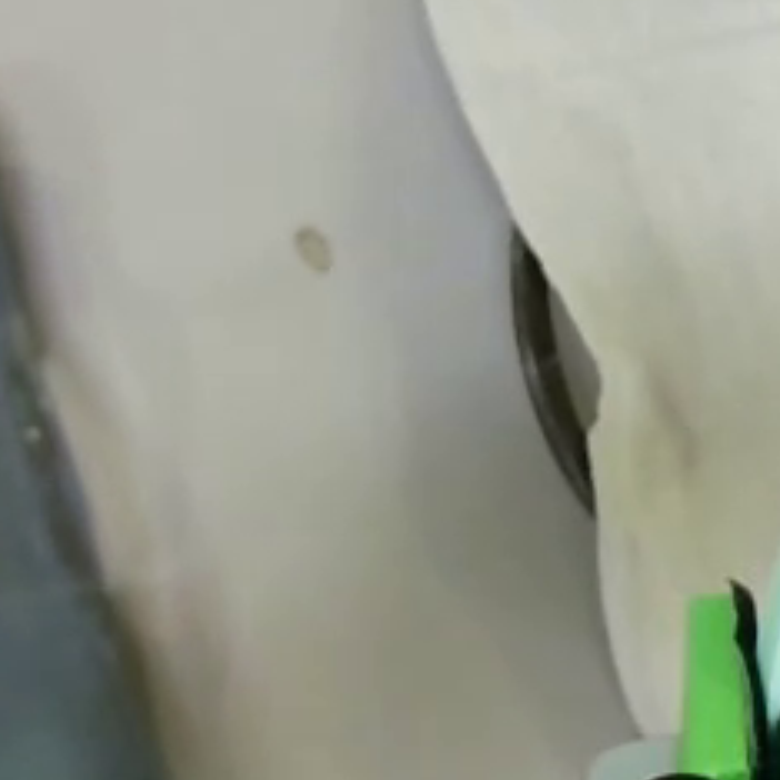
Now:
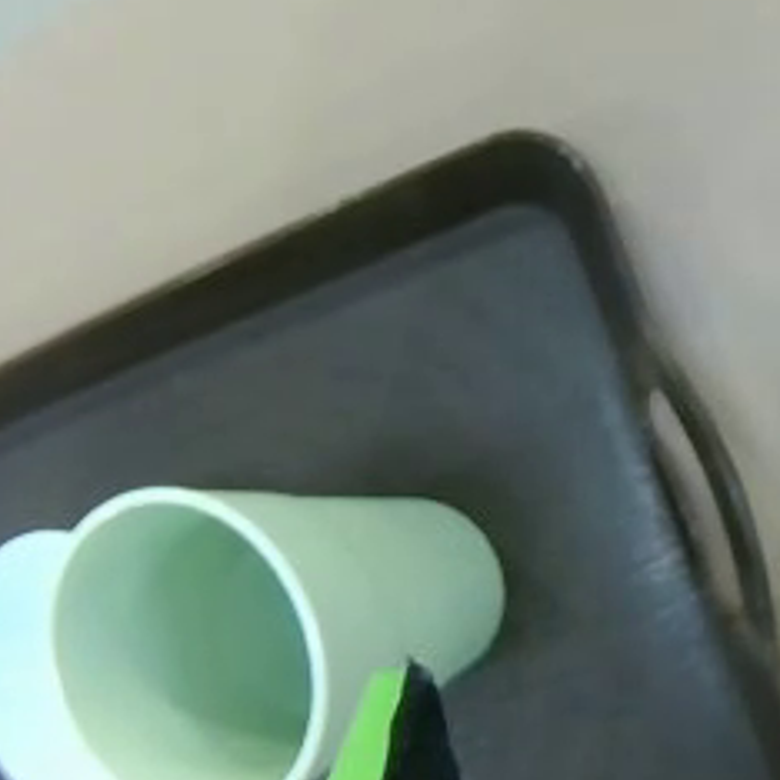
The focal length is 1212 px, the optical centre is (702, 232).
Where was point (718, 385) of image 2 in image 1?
[95, 367]
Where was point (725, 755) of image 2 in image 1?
[88, 726]
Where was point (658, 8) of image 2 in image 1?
out of view
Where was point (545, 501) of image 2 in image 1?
out of view
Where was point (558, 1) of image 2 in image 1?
out of view
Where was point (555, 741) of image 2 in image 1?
out of view
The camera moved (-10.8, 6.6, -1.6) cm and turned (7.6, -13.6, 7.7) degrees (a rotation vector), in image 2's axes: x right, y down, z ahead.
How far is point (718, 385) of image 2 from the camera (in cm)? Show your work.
In image 1: (95, 367)
Lens distortion: too large to triangulate
Estimated depth ≈ 42.1 cm
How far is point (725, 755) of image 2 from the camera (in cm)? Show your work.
In image 1: (88, 726)
Lens distortion: too large to triangulate
Estimated depth ≈ 39.7 cm
